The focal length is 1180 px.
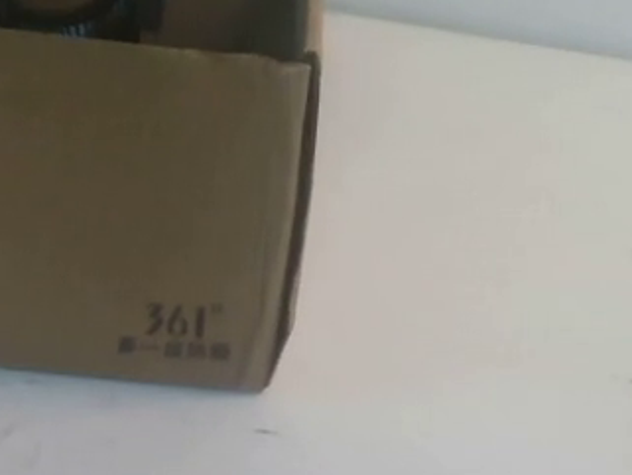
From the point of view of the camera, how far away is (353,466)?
1.174 ft

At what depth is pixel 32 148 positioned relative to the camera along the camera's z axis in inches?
13.20

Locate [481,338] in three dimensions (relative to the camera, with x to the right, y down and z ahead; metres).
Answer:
(0.058, 0.035, 0.416)

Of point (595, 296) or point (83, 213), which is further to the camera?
point (595, 296)

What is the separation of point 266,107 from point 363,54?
33.1 cm

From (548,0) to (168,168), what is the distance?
432 mm

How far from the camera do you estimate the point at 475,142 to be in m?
0.552

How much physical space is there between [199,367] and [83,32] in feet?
0.377

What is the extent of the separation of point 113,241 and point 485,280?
158 millimetres

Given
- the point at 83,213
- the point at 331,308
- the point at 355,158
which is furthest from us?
the point at 355,158

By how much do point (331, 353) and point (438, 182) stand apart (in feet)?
0.448

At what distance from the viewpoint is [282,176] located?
33.6cm

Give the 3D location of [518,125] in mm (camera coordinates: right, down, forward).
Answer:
(98, -54, 571)

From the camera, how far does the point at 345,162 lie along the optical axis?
53.2cm

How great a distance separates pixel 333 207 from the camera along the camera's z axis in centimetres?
49.5

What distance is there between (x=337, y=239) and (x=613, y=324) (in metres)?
0.112

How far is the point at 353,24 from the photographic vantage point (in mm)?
687

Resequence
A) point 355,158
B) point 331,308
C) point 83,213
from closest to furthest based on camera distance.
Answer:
point 83,213
point 331,308
point 355,158

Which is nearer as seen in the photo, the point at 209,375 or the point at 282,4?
the point at 209,375

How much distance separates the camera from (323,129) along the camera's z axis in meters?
0.561

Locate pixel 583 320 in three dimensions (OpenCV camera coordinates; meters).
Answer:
(0.096, 0.030, 0.427)

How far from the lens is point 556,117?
0.580 m

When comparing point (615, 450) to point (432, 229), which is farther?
point (432, 229)
